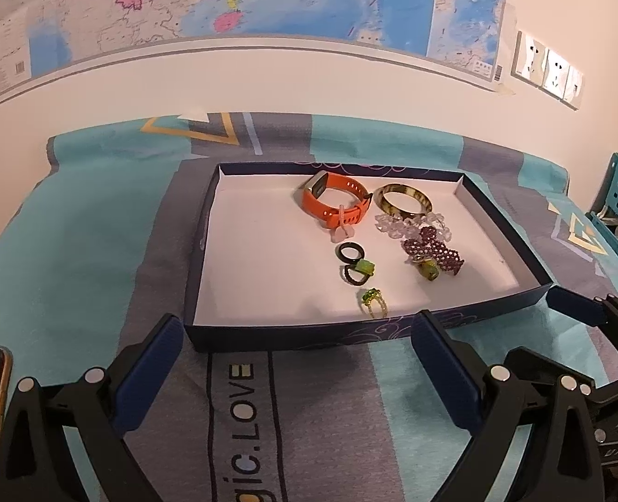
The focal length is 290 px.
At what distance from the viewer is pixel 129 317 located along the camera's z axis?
166mm

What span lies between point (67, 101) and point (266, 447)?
0.512 metres

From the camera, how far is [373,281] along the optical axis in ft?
0.707

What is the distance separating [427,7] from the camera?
0.257 meters

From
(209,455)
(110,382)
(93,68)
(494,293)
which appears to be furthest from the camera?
(93,68)

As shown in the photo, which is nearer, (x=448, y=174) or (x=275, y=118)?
(x=448, y=174)

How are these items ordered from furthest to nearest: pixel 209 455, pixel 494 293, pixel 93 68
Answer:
pixel 93 68, pixel 494 293, pixel 209 455

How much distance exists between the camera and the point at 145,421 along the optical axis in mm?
120

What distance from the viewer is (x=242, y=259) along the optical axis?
0.713 feet

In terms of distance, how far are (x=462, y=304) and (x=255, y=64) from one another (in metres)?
0.362

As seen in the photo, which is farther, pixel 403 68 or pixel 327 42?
pixel 403 68

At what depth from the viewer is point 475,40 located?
0.287 metres

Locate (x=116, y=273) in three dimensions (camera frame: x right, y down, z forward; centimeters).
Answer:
(-15.4, 2.0, 19.0)

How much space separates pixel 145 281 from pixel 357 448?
0.184 metres

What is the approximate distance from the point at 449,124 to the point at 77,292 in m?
0.525

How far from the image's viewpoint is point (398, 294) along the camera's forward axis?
8.23 inches

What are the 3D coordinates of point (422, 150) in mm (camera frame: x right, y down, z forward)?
(176, -152, 394)

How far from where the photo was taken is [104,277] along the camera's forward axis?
18.6cm

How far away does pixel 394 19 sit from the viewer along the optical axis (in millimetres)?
274

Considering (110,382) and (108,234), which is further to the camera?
(108,234)

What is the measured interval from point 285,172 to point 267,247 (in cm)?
9.6

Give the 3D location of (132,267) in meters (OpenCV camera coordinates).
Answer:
(-0.142, 0.015, 0.198)

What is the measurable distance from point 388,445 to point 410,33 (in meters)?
0.447
